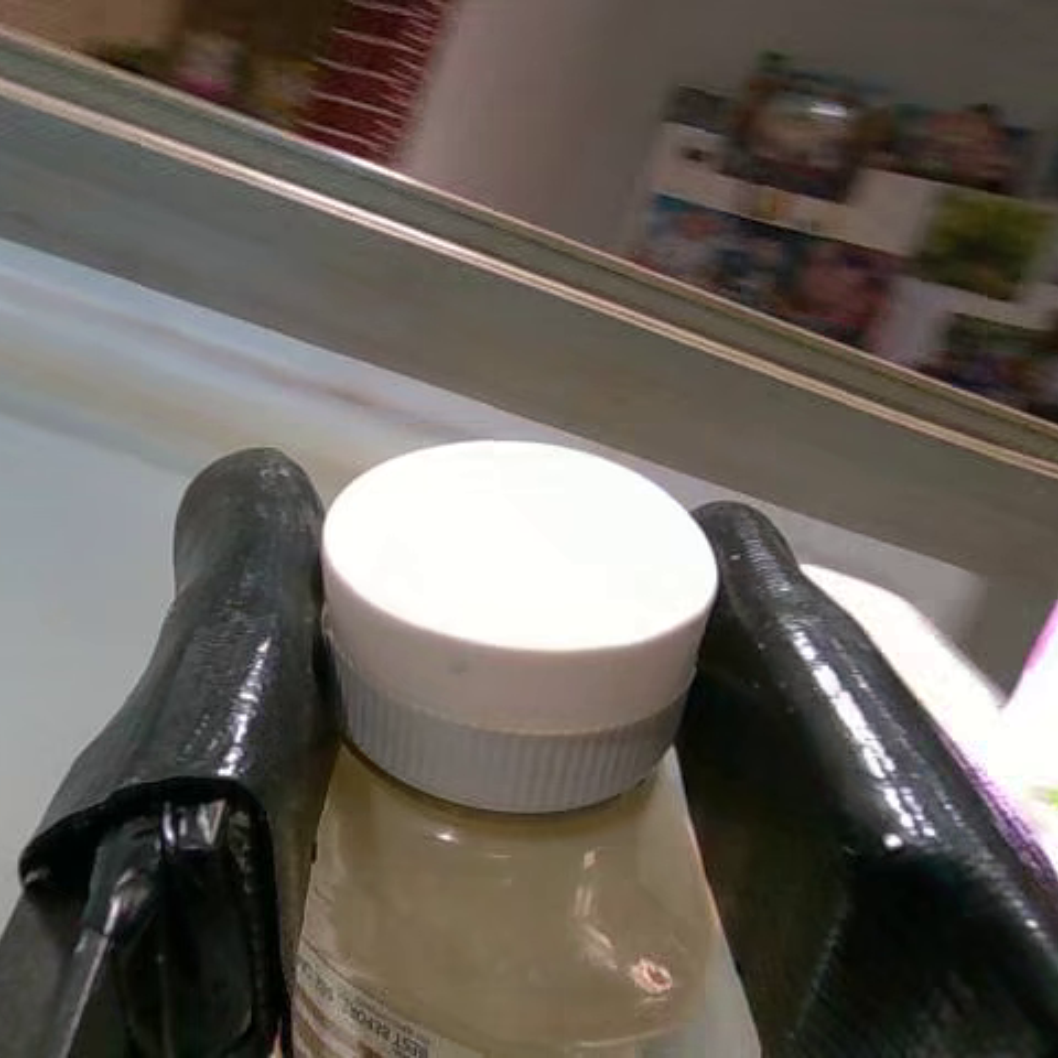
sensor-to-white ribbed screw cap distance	70 mm.
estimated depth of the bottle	78 mm.
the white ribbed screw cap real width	31 mm.
